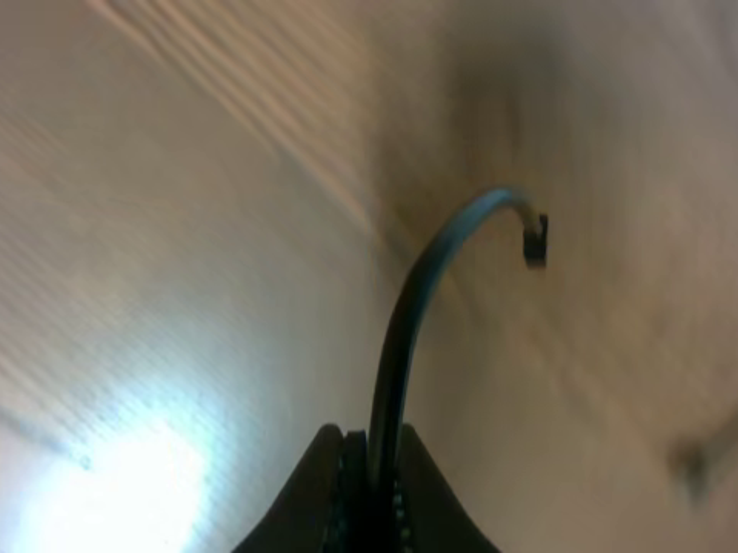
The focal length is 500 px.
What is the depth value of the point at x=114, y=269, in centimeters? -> about 25.5 centimeters
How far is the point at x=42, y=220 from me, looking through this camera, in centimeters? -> about 25.1 centimeters
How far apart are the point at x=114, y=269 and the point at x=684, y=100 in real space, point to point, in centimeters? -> about 34.3 centimeters
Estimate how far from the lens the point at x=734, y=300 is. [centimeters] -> about 30.2 centimeters
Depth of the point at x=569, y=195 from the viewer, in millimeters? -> about 290 millimeters
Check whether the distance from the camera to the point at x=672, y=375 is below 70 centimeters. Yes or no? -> yes
